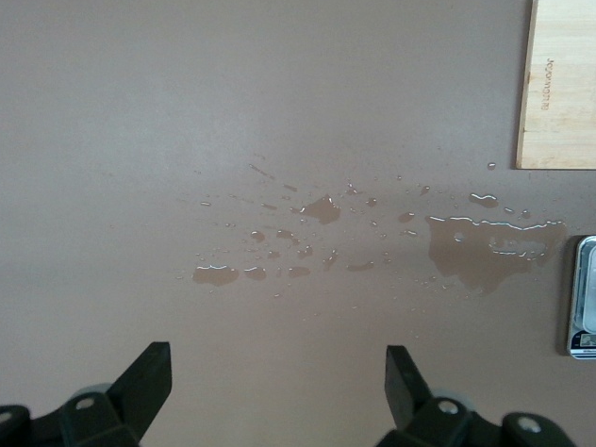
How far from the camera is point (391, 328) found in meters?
0.60

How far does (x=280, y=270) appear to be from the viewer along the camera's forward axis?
23.12 inches

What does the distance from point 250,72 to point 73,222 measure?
1.199 ft

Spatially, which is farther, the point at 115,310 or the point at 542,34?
the point at 115,310

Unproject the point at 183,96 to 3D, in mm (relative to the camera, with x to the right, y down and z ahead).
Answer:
(-171, -189, 547)

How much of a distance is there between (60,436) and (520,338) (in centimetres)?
67.4

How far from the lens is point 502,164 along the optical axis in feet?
1.81

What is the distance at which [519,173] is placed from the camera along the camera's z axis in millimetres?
553

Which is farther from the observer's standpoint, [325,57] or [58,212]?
[58,212]

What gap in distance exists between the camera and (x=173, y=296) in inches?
23.58

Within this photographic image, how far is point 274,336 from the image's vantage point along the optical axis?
23.86 inches

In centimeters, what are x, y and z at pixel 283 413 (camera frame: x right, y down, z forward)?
(-2.5, 33.0, 62.8)

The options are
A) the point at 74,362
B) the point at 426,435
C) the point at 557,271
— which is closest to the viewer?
the point at 426,435

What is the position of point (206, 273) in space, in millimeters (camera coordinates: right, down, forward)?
(-147, 82, 591)

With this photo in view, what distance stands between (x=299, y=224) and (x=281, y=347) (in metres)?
0.21

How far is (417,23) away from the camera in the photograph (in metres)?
0.52

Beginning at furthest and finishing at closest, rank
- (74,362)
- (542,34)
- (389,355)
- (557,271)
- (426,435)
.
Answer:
(74,362)
(557,271)
(542,34)
(389,355)
(426,435)

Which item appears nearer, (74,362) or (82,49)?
(82,49)

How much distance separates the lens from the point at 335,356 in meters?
0.61

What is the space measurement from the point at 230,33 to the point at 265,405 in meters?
0.60

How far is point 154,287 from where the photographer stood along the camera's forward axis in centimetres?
59.7

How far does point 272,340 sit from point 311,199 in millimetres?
245

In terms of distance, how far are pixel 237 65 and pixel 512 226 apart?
489 mm
